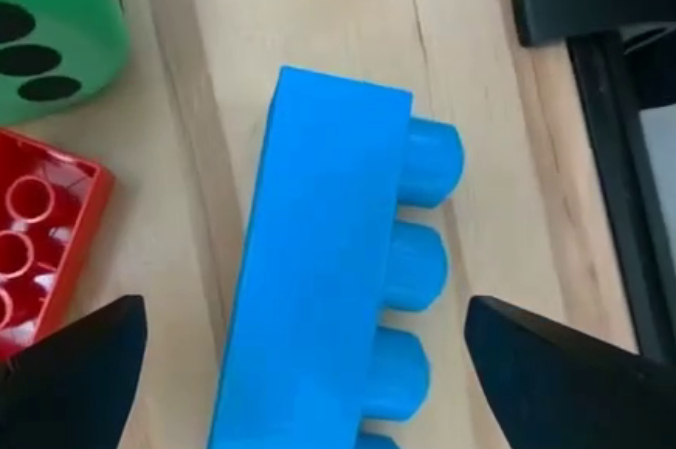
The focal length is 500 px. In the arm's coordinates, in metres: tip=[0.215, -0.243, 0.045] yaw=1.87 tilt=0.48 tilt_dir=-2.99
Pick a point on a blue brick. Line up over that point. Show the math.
Blue brick: pixel (320, 285)
Where the gripper would land: (297, 317)
Offset right in the picture ≈ 0.007 m
Offset up in the picture ≈ 0.008 m
Picture right, in the arm's axes = (cos(yaw), sin(yaw)) = (cos(1.87), sin(1.87)) = (-0.295, 0.956)
Picture up, in the arm's axes = (-sin(yaw), cos(yaw)) = (-0.956, -0.295)
Move = offset right × picture right + offset up × picture up = 0.007 × (-0.295, 0.956) + 0.008 × (-0.956, -0.295) = (-0.010, 0.004) m
Target = tip + move = (0.215, -0.243) + (-0.010, 0.004) = (0.205, -0.239) m
Length of the move = √((-0.010)² + 0.004²) = 0.011 m
Lined up to begin with (within 0.02 m)? 0.011 < 0.02, so yes
